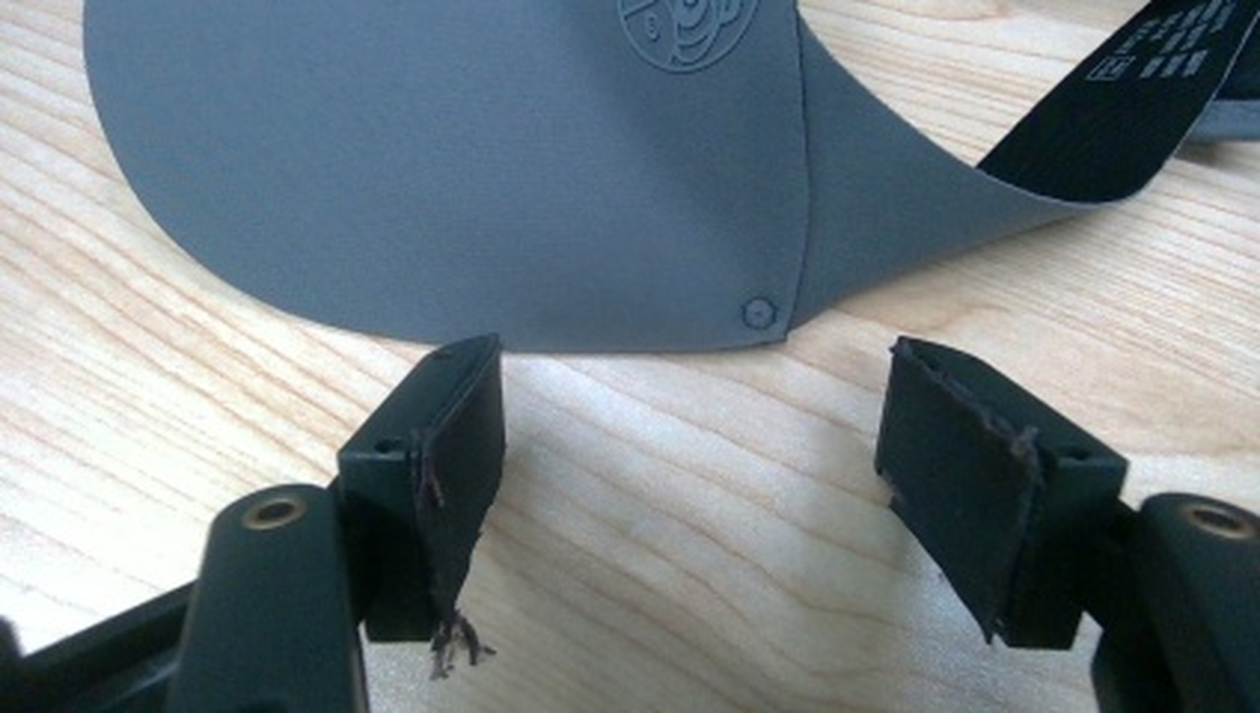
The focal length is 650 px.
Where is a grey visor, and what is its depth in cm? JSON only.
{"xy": [572, 173], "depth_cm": 10.9}
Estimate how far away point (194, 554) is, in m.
0.102
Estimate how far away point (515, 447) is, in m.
0.111
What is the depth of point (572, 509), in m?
0.105
